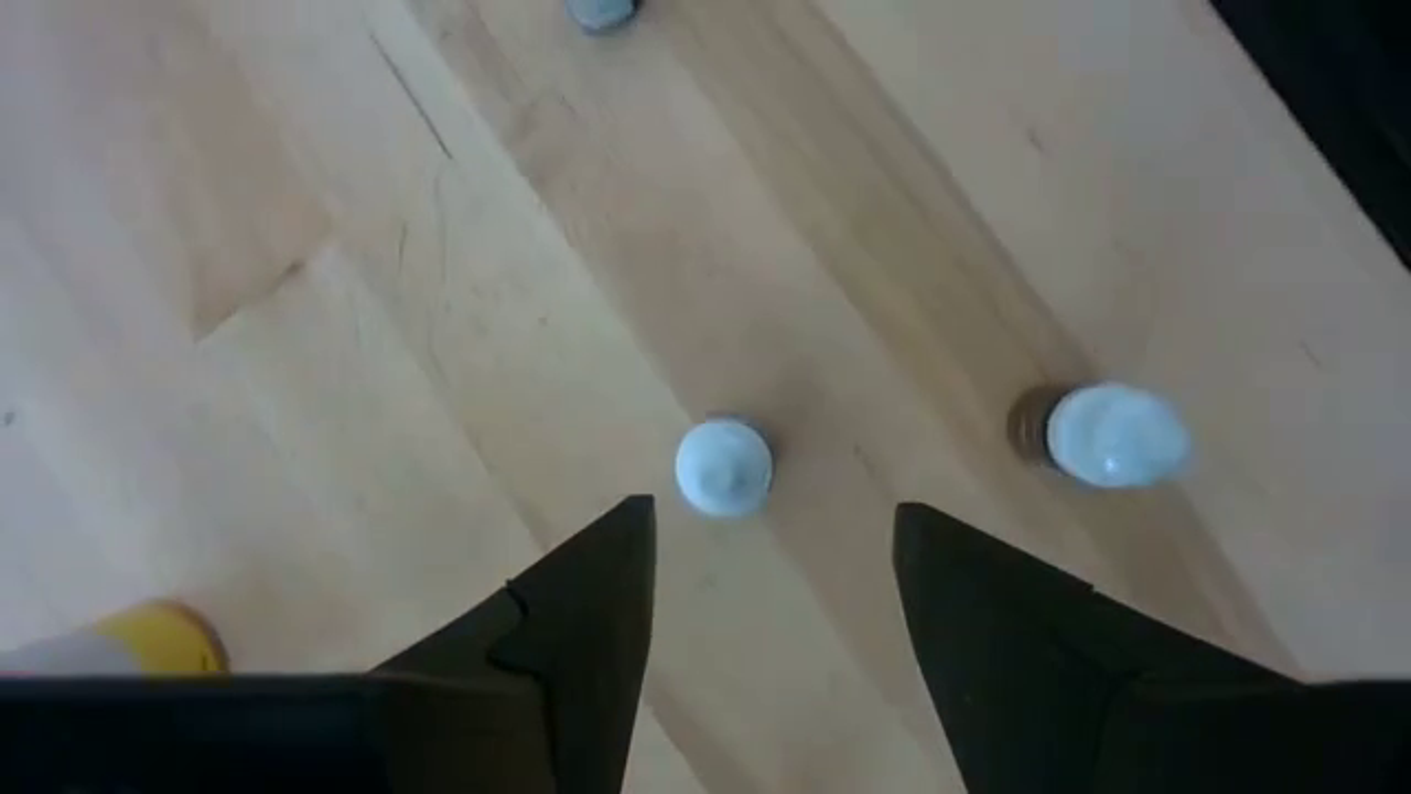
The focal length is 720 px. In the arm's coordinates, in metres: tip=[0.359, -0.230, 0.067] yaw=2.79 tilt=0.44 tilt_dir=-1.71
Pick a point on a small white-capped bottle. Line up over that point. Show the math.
Small white-capped bottle: pixel (724, 466)
Where the gripper would land: (780, 507)
Offset right in the image ≈ -0.009 m
Offset up in the image ≈ 0.010 m
Image right, in the arm's axes = (cos(yaw), sin(yaw)) = (cos(2.79), sin(2.79)) = (-0.939, 0.344)
Image up, in the arm's axes = (-sin(yaw), cos(yaw)) = (-0.344, -0.939)
Move = offset right × image right + offset up × image up = -0.009 × (-0.939, 0.344) + 0.010 × (-0.344, -0.939) = (0.005, -0.012) m
Goal = tip + move = (0.359, -0.230) + (0.005, -0.012) = (0.364, -0.242) m
Length of the move = √(0.005² + (-0.012)²) = 0.013 m
Already lined up (within 0.02 m)? 0.013 < 0.02, so yes
